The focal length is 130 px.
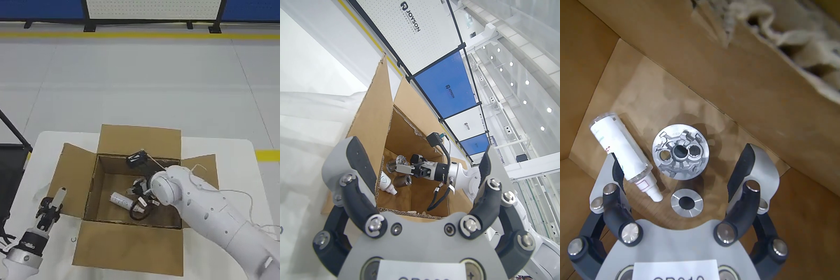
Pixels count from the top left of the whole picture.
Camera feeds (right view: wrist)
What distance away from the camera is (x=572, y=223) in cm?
13.6

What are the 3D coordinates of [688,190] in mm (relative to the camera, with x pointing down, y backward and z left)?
(56, -140, 13)

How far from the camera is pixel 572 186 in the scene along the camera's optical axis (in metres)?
0.168

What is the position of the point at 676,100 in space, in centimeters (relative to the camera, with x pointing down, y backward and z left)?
(-5.2, -16.8, 3.1)

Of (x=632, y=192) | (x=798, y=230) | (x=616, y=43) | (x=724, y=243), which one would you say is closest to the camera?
(x=724, y=243)

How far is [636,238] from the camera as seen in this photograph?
50mm

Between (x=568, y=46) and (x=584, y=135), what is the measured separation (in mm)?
130

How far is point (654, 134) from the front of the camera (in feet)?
0.590

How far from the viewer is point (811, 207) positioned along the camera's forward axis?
0.123 meters

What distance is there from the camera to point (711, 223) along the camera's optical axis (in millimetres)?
63

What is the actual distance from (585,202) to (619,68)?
0.197 m

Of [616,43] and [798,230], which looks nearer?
[798,230]

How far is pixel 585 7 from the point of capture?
0.095m

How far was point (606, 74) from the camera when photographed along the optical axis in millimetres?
163

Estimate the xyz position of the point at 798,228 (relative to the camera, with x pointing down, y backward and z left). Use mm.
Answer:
(82, -122, -91)

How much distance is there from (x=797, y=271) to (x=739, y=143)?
127 mm

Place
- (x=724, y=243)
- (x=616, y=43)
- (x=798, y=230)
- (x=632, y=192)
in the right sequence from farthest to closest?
(x=632, y=192)
(x=616, y=43)
(x=798, y=230)
(x=724, y=243)

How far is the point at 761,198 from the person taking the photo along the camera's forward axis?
8.2 cm

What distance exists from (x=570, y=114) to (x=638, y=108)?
0.307 feet

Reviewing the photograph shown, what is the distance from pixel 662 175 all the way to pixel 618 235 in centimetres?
13.8

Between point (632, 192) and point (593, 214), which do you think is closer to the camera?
point (593, 214)

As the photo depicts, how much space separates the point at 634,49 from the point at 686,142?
5.82 inches

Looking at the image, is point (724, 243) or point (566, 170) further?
point (566, 170)
